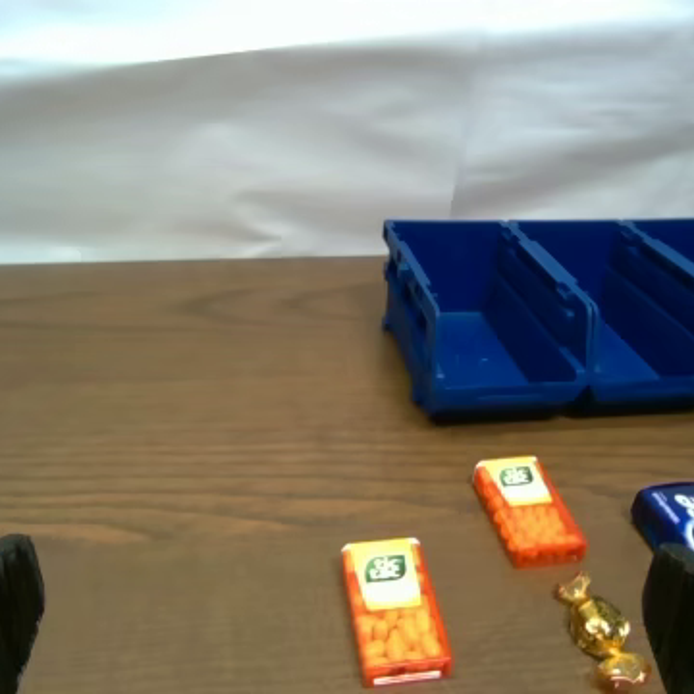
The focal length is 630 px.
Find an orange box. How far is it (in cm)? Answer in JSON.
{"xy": [390, 612], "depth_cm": 27.4}
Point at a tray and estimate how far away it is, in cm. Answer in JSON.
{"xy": [500, 394], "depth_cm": 38.4}
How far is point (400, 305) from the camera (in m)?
0.448
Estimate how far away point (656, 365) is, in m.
0.459
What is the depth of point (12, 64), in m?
0.512
